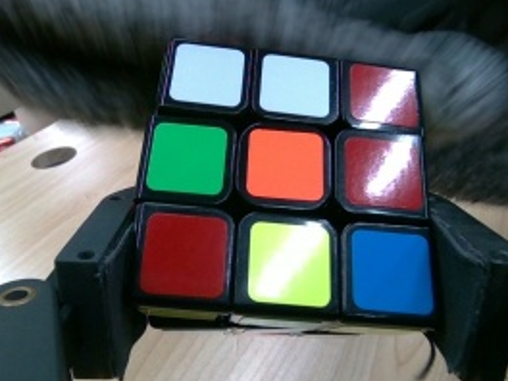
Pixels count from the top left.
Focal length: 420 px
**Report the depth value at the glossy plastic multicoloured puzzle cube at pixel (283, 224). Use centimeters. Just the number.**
8.9

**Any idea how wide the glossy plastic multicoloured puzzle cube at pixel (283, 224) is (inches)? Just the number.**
2.5

